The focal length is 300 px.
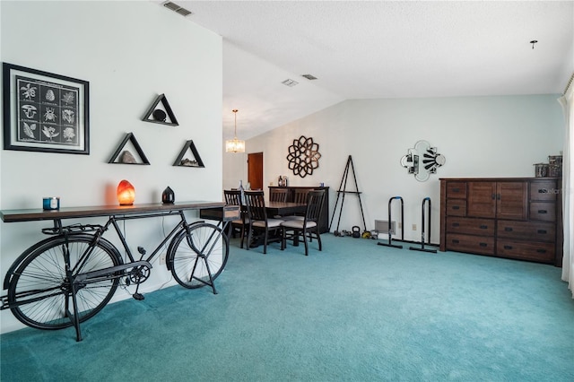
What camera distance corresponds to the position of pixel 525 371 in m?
1.71

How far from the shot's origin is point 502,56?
10.8 ft

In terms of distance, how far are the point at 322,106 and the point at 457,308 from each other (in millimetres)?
4822

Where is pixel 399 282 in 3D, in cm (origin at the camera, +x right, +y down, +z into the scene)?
(123, 99, 326)

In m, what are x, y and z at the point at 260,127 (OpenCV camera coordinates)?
(-0.64, -1.53, 7.24)

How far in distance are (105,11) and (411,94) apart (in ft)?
14.9

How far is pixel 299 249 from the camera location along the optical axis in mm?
4773

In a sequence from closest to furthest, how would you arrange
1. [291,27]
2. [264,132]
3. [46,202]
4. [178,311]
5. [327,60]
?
[46,202]
[178,311]
[291,27]
[327,60]
[264,132]

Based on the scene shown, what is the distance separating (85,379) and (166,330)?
586 millimetres

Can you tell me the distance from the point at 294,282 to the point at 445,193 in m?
2.96

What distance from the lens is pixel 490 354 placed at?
188 centimetres

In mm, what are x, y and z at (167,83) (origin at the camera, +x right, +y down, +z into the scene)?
(-1205, -1079, 3014)

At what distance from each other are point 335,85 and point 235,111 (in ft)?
7.03

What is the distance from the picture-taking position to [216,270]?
3488 millimetres

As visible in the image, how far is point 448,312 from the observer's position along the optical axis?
8.18 feet

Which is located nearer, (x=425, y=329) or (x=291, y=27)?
(x=425, y=329)

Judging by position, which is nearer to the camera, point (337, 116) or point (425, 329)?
point (425, 329)

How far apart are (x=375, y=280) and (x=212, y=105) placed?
8.86 feet

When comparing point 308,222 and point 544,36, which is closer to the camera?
point 544,36

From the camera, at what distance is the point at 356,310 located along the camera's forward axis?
252cm

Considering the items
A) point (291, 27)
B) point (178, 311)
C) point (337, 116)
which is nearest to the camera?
point (178, 311)

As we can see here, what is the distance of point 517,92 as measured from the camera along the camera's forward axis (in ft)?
14.6

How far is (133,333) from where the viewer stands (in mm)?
2148
